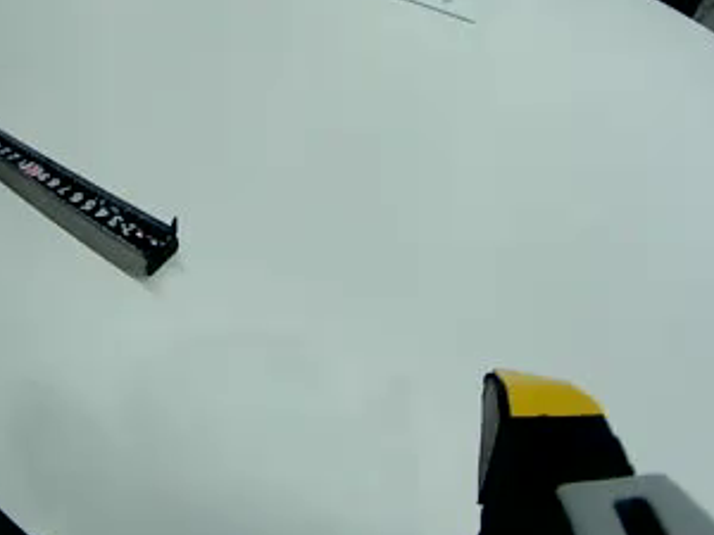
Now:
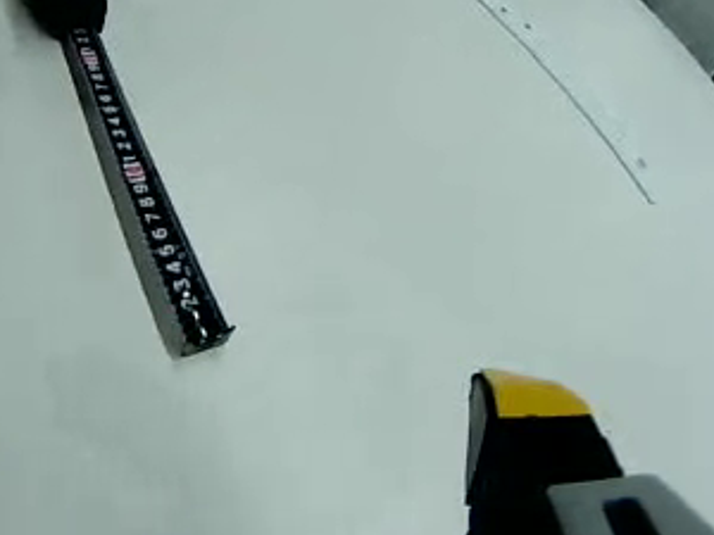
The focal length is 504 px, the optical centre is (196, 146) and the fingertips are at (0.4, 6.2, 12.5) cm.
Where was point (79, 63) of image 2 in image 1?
out of view
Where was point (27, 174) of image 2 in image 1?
out of view
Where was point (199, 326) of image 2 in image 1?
[147, 240]
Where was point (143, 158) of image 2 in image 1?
[34, 156]
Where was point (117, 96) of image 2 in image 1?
out of view
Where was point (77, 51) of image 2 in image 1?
out of view
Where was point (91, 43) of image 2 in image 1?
out of view
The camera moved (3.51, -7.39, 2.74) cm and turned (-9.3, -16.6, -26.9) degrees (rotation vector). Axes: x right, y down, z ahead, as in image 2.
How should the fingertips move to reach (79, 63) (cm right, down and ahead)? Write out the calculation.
In image 1: out of view, so can't triangulate
Depth ≈ 32.3 cm
Right of the camera ≈ -7.7 cm
Down from the camera ≈ -5.5 cm
Offset = (right, down, depth) - fingertips = (-7.7, -5.5, 32.3) - (0.4, 6.2, 12.5) = (-8.1, -11.7, 19.8) cm
Would closing now pinch that exact spot? no
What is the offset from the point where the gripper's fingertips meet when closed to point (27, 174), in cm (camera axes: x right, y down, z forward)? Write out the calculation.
In image 1: out of view, so can't triangulate
Depth ≈ 27.8 cm
Right of the camera ≈ -9.7 cm
Down from the camera ≈ 1.6 cm
Offset = (right, down, depth) - fingertips = (-9.7, 1.6, 27.8) - (0.4, 6.2, 12.5) = (-10.1, -4.6, 15.3) cm
Would closing now pinch that exact spot? no
